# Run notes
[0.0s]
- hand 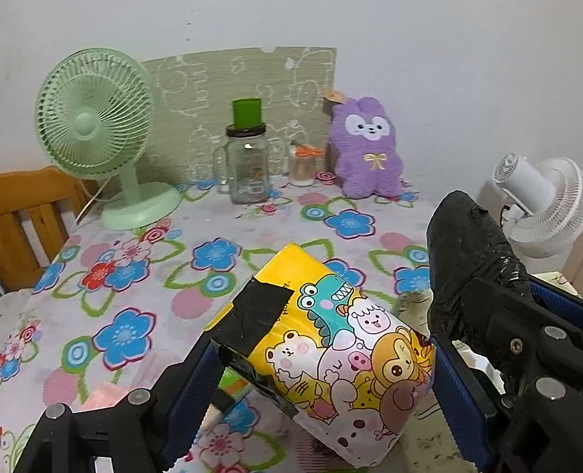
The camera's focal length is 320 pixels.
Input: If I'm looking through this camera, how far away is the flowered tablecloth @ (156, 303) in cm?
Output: about 36.6 centimetres
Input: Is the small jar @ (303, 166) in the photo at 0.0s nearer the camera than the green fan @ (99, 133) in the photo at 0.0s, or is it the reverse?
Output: the green fan
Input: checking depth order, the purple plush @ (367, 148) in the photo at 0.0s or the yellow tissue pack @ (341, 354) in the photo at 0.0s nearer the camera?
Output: the yellow tissue pack
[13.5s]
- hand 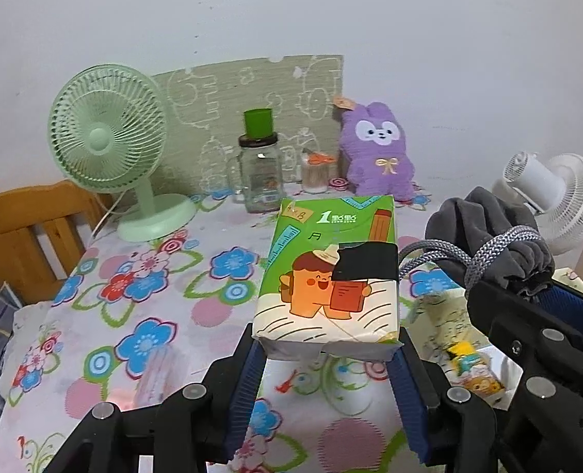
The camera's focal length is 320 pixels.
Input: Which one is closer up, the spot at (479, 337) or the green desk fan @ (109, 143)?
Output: the spot at (479, 337)
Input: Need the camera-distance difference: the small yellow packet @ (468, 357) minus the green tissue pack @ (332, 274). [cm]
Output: about 11.9 centimetres
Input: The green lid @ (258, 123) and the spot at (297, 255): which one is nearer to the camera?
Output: the spot at (297, 255)
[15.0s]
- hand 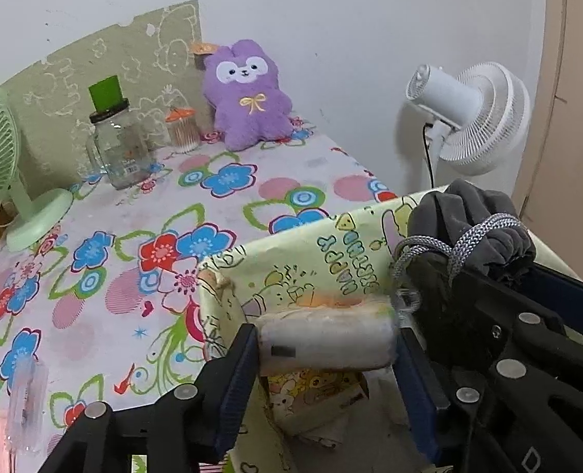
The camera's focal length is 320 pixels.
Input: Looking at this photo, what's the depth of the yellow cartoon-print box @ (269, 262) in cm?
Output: about 18.2 centimetres
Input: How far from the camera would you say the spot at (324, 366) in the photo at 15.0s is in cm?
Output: about 10.2 centimetres
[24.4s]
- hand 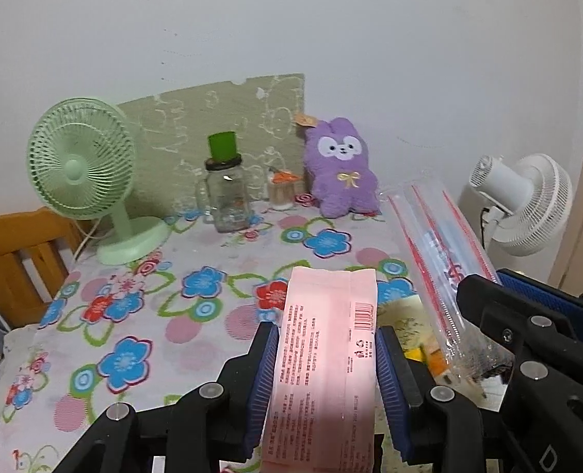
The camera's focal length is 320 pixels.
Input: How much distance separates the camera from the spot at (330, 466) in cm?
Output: about 8.5 centimetres
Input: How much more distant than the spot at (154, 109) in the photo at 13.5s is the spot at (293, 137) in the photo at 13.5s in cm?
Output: about 24.6 centimetres
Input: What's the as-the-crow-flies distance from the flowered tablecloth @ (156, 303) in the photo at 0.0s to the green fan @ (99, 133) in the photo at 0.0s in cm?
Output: about 26.2 centimetres
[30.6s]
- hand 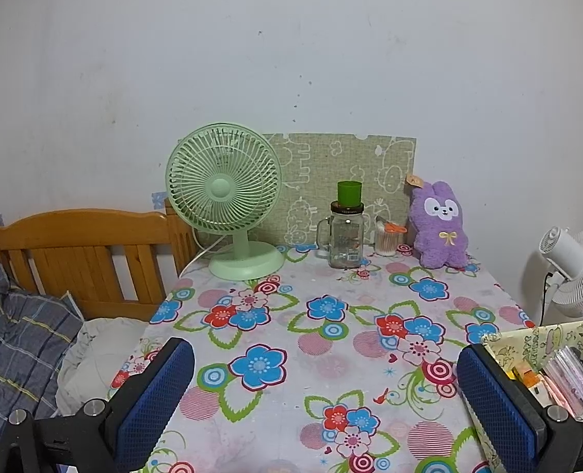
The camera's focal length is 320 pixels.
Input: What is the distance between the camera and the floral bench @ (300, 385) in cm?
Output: about 38.7 centimetres
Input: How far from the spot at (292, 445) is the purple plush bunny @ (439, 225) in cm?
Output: about 56.2 centimetres
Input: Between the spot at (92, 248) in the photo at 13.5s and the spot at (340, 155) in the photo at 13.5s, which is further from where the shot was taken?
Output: the spot at (340, 155) in the photo at 13.5s
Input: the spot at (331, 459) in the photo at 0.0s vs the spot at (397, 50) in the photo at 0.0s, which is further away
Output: the spot at (397, 50) in the photo at 0.0s
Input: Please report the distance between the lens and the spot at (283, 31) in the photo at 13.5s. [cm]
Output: about 54.5 centimetres
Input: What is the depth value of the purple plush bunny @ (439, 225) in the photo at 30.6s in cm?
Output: about 66.6 centimetres
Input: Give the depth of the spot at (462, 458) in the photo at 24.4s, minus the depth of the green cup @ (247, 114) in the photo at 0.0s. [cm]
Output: -45.6 centimetres
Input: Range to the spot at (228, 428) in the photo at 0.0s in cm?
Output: about 23.2 centimetres
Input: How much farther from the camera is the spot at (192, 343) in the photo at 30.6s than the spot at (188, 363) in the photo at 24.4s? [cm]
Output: 13.1 centimetres
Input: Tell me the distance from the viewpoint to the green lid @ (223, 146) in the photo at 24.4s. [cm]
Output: about 54.5 centimetres
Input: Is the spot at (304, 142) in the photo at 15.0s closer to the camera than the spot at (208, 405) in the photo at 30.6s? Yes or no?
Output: no
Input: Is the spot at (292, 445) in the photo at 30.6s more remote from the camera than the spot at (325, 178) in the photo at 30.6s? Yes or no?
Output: no
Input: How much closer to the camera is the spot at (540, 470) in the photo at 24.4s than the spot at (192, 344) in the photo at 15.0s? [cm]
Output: 21.4 centimetres
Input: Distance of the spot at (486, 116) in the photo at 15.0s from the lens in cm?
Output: about 53.1 centimetres
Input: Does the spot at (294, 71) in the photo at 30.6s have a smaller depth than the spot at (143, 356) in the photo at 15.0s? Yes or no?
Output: no
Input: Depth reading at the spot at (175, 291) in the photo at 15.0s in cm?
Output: about 29.2 centimetres
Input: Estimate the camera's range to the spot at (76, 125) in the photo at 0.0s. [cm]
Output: about 36.6 centimetres
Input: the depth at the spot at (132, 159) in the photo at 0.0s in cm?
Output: about 45.8 centimetres
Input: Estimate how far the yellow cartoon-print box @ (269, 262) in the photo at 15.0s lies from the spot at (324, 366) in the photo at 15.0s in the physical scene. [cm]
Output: about 8.8 centimetres
